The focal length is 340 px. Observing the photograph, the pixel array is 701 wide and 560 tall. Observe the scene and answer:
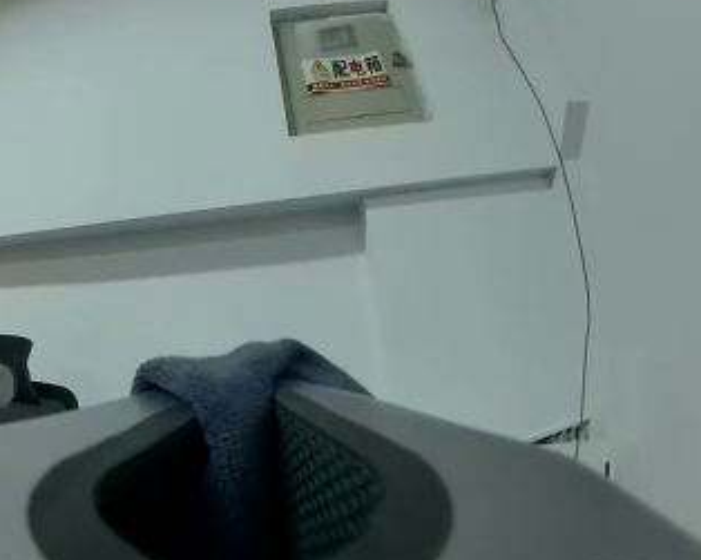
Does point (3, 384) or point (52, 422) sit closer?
point (52, 422)

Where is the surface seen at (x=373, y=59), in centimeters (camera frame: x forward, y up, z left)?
(104.8, 75.9, -12.0)

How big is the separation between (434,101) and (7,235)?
1.487 m

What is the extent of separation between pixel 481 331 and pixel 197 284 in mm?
867

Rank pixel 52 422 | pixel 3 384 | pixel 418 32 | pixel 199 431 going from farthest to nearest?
pixel 418 32, pixel 3 384, pixel 199 431, pixel 52 422

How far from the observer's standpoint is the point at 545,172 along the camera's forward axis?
1.093m

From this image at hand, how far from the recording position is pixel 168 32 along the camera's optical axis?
0.895 meters

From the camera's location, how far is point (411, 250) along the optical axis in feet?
3.293

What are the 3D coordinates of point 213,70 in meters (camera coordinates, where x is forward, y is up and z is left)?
(0.906, 0.693, 0.425)

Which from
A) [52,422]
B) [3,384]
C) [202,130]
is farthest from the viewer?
[202,130]

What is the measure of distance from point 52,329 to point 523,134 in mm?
1732

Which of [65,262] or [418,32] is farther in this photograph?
[418,32]

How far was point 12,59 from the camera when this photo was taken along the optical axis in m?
0.762

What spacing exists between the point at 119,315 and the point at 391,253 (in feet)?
2.893

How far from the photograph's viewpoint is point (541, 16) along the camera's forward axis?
954 millimetres

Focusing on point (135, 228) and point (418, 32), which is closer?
point (135, 228)

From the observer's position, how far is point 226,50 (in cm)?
92.2

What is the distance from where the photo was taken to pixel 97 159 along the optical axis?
807 mm

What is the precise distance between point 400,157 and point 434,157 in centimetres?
10.4

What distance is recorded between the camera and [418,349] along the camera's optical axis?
0.988 metres

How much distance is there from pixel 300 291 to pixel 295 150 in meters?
0.427

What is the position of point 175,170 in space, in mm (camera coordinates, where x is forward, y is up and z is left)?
(849, 313, 501)

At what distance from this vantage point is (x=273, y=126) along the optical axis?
0.915 meters
